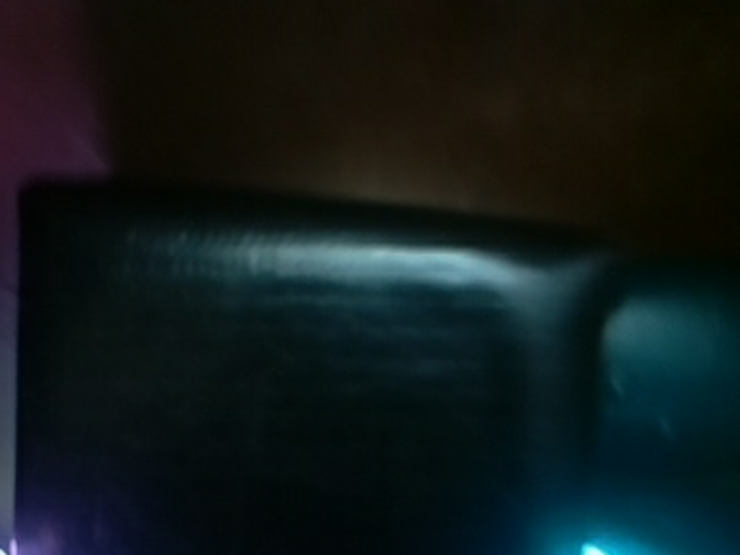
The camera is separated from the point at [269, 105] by 0.10 metres.
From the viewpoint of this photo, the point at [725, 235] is 0.11 metres away.
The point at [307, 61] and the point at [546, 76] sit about 0.04 metres from each other.
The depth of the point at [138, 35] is 0.10 metres.
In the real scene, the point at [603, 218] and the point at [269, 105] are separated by 0.05 metres, point to point.
